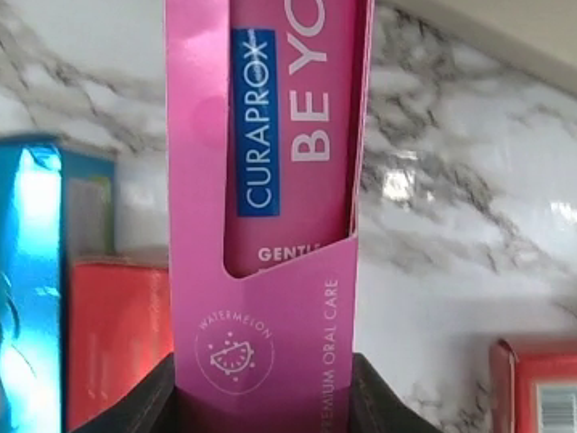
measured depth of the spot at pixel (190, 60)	11 centimetres
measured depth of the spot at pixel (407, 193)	25 centimetres
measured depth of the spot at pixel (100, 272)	22 centimetres
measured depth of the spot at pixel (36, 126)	28 centimetres
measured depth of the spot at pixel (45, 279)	22 centimetres
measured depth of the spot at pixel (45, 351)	22 centimetres
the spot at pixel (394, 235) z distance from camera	25 centimetres
